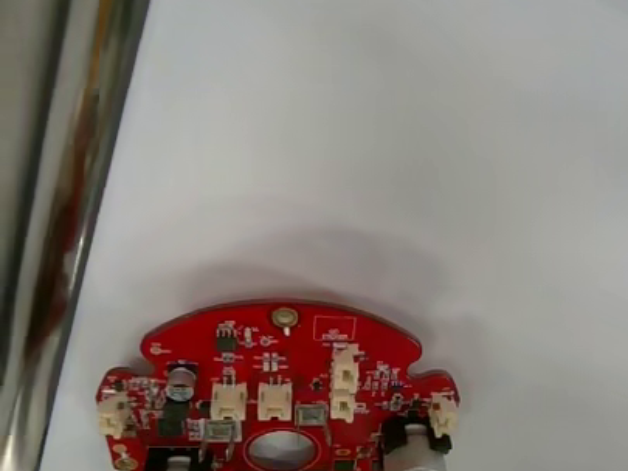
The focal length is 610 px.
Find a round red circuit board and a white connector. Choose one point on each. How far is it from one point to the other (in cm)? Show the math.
Round red circuit board: pixel (334, 381), depth ~ 14.6 cm
White connector: pixel (272, 402), depth ~ 14.9 cm
Offset across the image ~ 1.6 cm
Depth offset = 14.9 - 14.6 = 0.3 cm
Total distance = sqrt(offset across the image**2 + depth offset**2) = sqrt(1.6**2 + 0.3**2) = 1.6 cm
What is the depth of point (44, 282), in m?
0.13
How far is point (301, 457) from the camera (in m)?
0.17
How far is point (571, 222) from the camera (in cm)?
15.4
